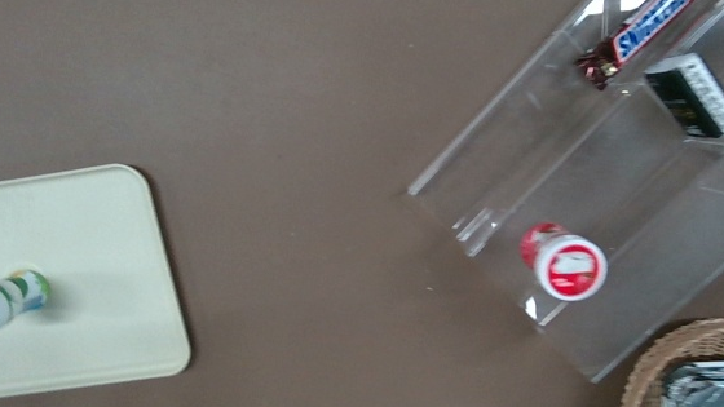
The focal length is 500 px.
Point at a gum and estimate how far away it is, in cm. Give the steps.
Position in the image: (8, 301)
Endpoints: (1, 278), (13, 319)
Span in the image = sqrt((13 - 1)**2 + (319 - 278)**2) = 43 px
True span ~ 4.9 cm
Distance from the camera = focal length * true span / span in the image = 500 * 4.9 / 43 = 57.0 cm
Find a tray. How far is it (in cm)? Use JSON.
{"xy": [104, 308], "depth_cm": 61.3}
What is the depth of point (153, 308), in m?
0.611
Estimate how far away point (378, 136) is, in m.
0.563
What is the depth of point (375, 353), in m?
0.622
